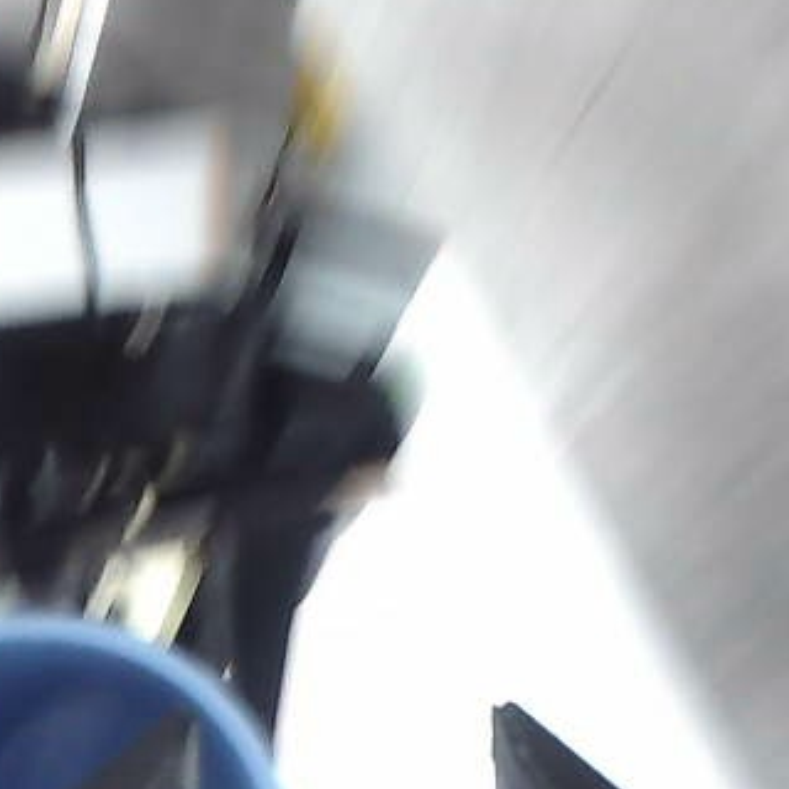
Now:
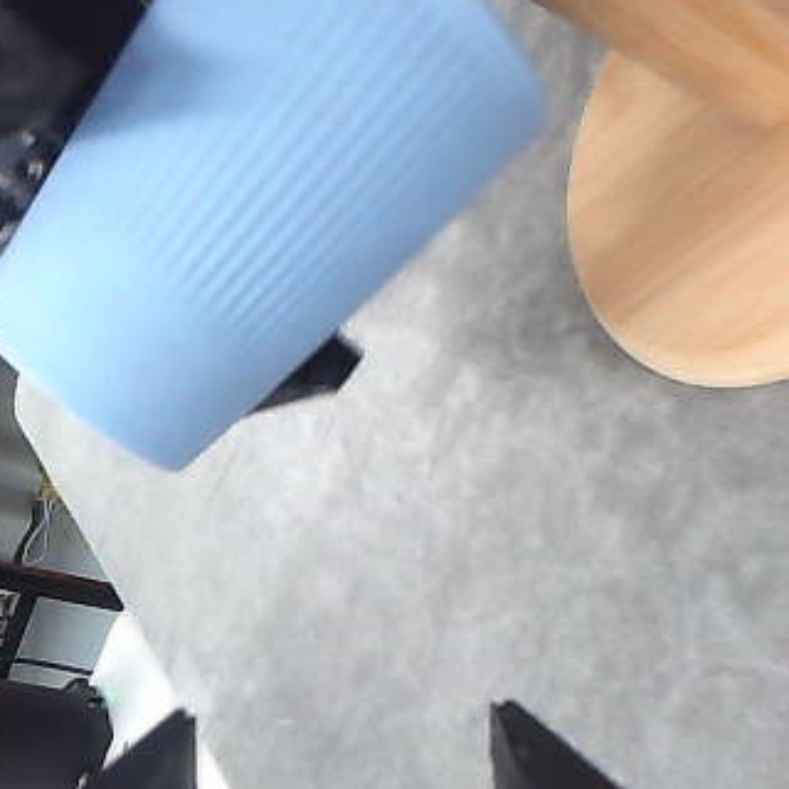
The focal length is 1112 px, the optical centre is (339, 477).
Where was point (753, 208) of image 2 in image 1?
out of view
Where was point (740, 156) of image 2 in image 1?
out of view
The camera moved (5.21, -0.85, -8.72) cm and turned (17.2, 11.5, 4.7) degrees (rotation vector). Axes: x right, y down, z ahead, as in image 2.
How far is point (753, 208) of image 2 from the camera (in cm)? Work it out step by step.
Match in image 1: out of view, so can't triangulate
Depth by eye ≈ 27.7 cm
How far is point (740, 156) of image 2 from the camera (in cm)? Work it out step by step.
Match in image 1: out of view, so can't triangulate
Depth by eye ≈ 28.3 cm
